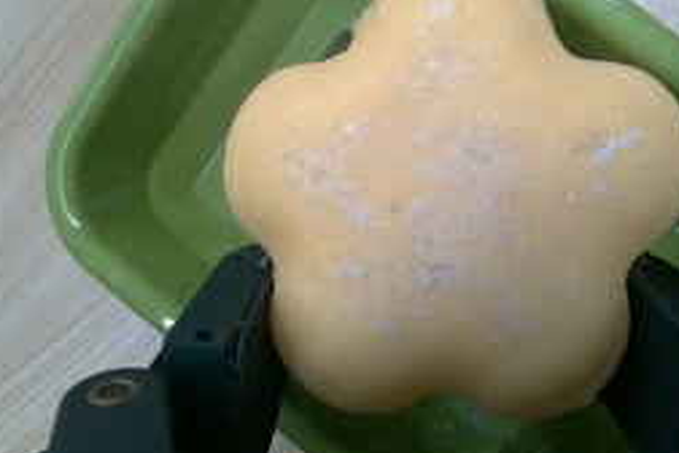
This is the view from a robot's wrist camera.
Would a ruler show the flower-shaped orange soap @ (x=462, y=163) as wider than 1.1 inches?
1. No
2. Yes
2. Yes
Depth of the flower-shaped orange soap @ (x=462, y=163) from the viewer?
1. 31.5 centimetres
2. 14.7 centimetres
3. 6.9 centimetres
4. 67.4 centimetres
3. 6.9 centimetres
